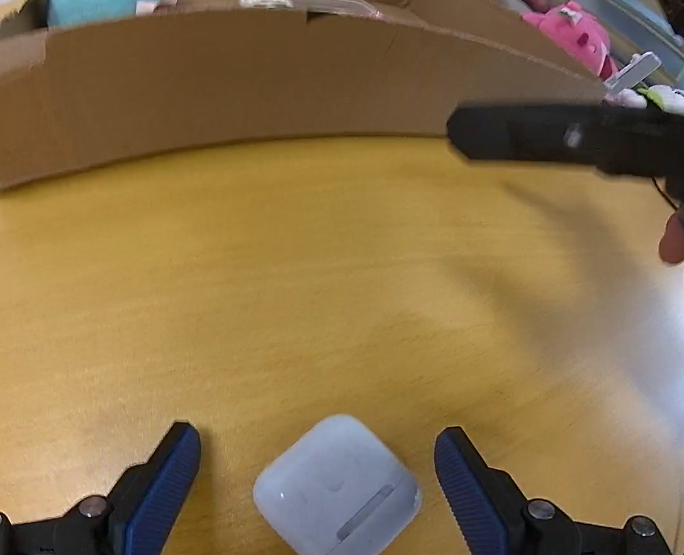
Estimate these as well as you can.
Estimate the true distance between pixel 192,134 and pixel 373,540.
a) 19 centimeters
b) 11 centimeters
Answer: a
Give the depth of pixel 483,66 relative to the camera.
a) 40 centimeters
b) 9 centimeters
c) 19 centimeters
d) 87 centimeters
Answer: c
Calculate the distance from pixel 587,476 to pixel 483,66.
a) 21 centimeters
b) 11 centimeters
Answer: a
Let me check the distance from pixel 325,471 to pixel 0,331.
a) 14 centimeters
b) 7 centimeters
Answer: a
